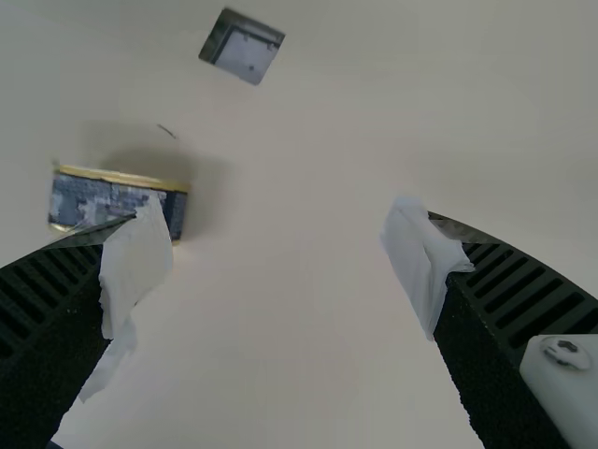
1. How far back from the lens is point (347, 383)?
It's about 29.2 centimeters away.
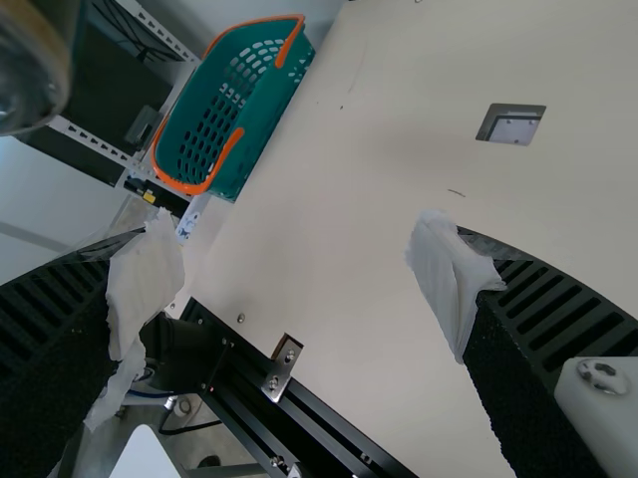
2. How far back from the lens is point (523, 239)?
It's about 38.7 centimeters away.
